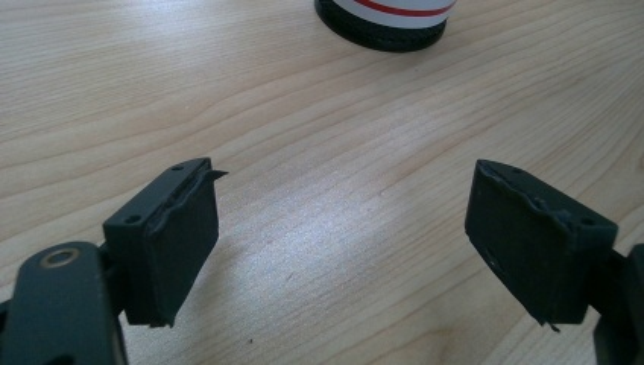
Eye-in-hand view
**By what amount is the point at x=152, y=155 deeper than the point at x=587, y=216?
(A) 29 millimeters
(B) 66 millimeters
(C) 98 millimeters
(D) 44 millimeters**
B

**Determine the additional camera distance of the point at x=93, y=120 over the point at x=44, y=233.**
26 millimeters

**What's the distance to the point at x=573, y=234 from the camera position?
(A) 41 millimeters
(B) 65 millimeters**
B

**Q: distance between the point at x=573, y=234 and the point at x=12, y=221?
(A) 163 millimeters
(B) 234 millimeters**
A

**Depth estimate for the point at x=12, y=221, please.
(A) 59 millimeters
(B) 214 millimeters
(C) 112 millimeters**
C

